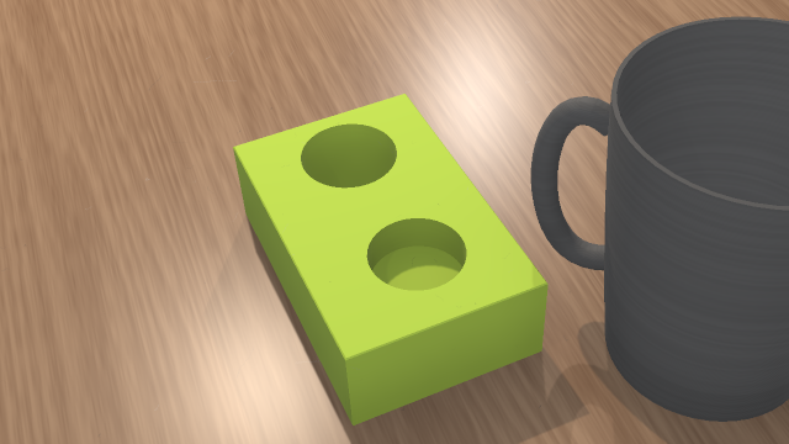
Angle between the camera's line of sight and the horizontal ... 45 deg
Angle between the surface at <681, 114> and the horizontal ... 86 deg
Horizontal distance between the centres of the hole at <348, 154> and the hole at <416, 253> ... 63 mm
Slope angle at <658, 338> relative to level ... 85 deg
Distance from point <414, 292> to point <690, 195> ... 115 mm
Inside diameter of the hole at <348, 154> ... 40 mm
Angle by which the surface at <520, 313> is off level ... 90 deg
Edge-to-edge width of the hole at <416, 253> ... 38 mm
